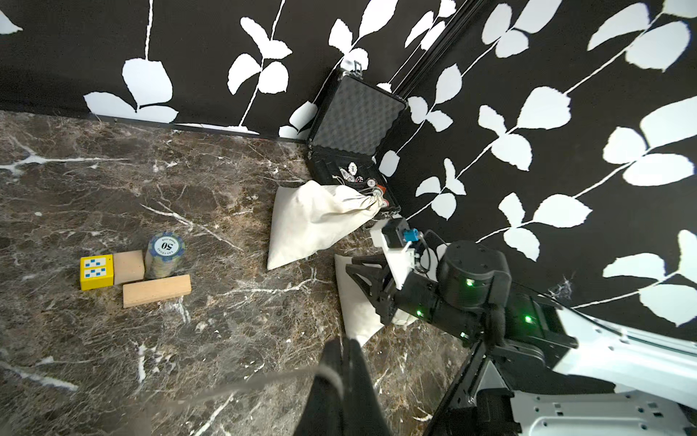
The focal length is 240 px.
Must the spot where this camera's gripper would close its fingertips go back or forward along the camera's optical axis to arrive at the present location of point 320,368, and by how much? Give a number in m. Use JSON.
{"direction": "back", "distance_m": 0.018}

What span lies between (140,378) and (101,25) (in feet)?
1.515

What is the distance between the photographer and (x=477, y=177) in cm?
71.8

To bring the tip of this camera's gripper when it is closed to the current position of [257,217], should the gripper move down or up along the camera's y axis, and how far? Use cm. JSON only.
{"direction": "up", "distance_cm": 3.9}

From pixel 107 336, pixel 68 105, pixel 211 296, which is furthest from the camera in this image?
pixel 68 105

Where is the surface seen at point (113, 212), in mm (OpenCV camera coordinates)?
(-338, 2, 361)

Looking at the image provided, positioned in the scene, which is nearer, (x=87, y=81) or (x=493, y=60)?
(x=87, y=81)

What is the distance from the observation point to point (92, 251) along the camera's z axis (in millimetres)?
324

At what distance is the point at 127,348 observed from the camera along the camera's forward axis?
0.295 meters

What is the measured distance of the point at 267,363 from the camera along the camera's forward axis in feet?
1.232

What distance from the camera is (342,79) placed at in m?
0.595

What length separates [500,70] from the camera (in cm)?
65.3

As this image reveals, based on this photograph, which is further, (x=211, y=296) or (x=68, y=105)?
(x=68, y=105)

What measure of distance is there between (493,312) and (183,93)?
2.098ft

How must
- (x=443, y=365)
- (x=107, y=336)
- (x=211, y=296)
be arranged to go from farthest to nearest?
(x=443, y=365), (x=211, y=296), (x=107, y=336)

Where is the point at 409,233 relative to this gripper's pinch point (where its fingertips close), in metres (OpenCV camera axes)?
(0.093, -0.022, 0.242)

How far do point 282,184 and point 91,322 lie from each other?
394 mm

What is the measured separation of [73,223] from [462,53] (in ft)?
3.028

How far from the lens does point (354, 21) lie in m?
0.551

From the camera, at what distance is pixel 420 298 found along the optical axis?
1.130 feet

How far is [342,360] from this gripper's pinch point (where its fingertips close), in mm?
17

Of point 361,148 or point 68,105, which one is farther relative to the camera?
point 361,148

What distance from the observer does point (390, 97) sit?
734 millimetres

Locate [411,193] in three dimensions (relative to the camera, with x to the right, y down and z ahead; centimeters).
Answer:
(24.7, -6.0, 86.6)

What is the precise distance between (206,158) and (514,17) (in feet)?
2.682

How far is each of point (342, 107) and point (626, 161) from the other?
643 millimetres

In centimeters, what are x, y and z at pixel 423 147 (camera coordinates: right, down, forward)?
(27.3, -20.0, 81.8)
